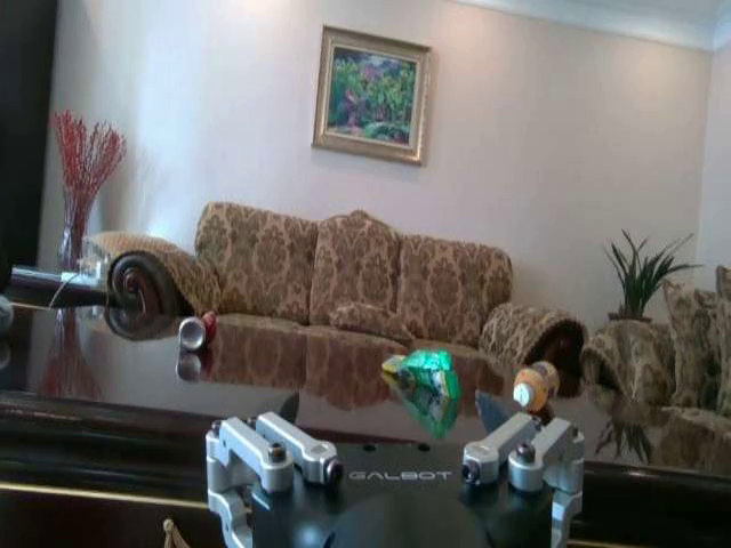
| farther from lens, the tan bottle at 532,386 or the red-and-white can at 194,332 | The red-and-white can |
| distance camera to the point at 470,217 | 276 centimetres |
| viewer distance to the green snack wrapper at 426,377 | 81 centimetres |
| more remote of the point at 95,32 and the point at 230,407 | The point at 95,32 |
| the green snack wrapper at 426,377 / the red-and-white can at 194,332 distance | 52 centimetres |
